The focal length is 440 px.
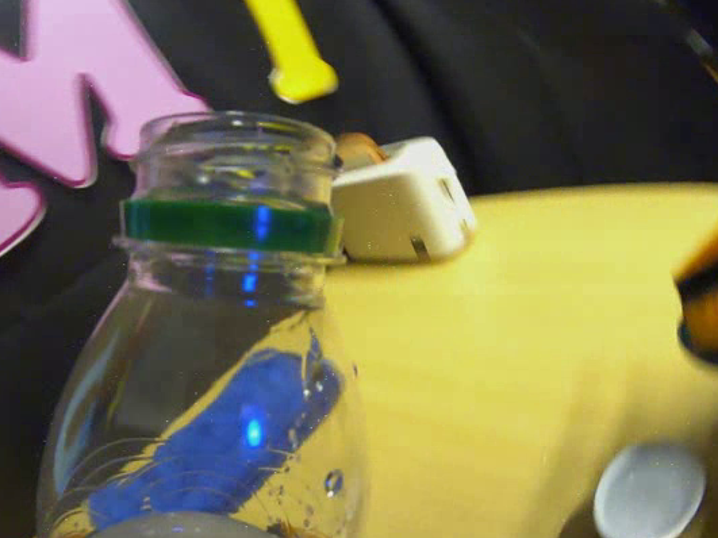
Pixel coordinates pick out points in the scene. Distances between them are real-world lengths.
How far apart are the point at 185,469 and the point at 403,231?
417 millimetres

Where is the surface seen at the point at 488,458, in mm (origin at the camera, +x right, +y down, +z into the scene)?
(91, 121, 238)

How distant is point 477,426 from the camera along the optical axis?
0.264m

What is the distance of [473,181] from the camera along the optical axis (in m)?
0.767

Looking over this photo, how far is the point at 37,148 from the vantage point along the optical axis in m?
0.284

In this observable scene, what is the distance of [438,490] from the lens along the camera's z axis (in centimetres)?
22.7

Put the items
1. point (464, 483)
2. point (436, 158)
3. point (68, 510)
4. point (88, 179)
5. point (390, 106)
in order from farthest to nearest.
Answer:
1. point (390, 106)
2. point (436, 158)
3. point (88, 179)
4. point (464, 483)
5. point (68, 510)

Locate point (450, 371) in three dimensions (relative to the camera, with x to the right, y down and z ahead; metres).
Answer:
(0.074, 0.082, 0.318)

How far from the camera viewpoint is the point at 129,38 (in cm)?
33.1

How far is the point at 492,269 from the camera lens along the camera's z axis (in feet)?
1.399

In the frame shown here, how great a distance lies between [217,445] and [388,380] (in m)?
0.282

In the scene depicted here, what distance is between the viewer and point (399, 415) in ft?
0.960

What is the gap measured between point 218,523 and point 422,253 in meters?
0.432

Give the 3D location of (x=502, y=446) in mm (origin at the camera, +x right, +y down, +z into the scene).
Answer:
(100, 114, 243)

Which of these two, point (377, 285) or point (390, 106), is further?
point (390, 106)

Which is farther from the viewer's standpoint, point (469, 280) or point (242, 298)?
point (469, 280)

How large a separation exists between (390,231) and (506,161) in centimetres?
39.0

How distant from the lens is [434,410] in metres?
0.287

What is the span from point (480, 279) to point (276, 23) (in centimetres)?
43.3

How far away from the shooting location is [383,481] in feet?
0.800

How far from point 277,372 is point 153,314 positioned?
0.94 inches

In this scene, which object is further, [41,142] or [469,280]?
[469,280]

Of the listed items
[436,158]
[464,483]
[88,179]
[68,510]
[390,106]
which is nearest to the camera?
[68,510]
